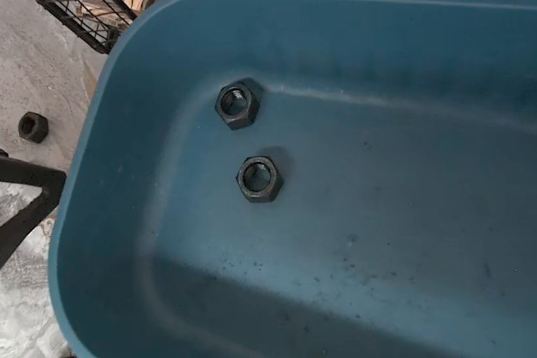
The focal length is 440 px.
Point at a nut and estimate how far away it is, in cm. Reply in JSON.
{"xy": [259, 179], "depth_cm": 23.3}
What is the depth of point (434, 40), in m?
0.180
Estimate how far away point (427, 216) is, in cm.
20.4
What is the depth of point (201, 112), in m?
0.254
